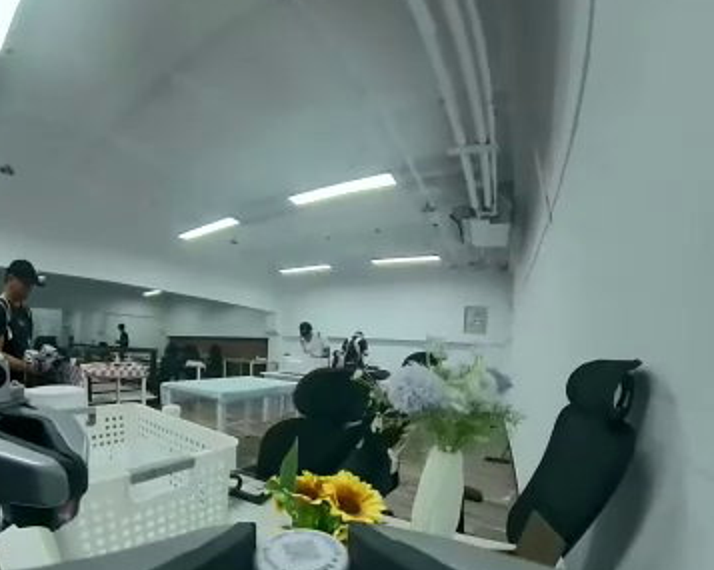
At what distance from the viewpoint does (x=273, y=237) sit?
6.404 metres

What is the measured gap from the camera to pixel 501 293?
20.383 feet

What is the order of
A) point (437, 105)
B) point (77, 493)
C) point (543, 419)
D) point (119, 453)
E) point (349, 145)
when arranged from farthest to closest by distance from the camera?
point (349, 145), point (437, 105), point (543, 419), point (119, 453), point (77, 493)

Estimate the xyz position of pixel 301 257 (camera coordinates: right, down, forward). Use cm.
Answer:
(-121.7, -64.2, 677.2)

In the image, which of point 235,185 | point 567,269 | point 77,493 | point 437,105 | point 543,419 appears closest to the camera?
point 77,493

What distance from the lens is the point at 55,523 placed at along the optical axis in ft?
0.313

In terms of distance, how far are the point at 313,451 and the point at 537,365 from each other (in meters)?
2.628

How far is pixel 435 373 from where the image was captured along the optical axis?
36.3 cm

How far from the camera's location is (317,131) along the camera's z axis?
3595 mm

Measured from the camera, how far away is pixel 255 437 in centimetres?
329.4

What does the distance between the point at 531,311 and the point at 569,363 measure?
1909 mm

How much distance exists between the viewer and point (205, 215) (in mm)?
5514

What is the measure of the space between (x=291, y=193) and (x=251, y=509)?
4.967 metres

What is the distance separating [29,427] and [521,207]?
14.576 ft

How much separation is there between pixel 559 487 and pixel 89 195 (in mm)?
6414

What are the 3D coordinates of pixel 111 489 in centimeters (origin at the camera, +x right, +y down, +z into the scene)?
(-23.3, 18.2, 18.2)

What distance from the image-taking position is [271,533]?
41.7cm

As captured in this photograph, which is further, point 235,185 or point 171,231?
point 171,231

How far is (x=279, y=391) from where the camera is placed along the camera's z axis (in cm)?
267.9

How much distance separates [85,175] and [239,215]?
8.821 feet

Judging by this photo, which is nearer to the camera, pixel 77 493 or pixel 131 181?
pixel 77 493

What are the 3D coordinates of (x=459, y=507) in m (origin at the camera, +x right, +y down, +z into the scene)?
(0.169, 0.318, 0.371)

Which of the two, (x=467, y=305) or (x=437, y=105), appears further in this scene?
(x=467, y=305)
